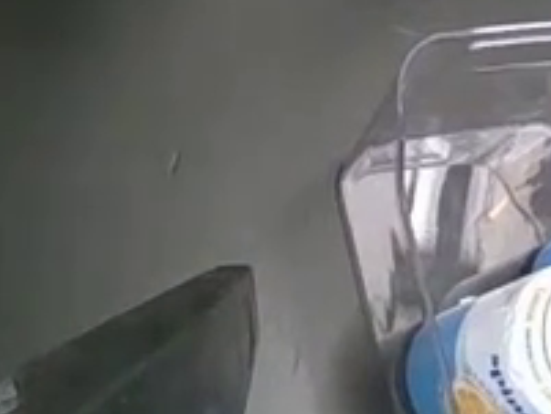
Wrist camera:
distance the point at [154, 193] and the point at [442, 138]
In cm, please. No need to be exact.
15
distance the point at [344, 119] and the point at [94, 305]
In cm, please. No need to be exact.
15
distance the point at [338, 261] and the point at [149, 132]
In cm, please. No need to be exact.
11
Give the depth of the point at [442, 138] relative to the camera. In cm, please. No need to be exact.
47
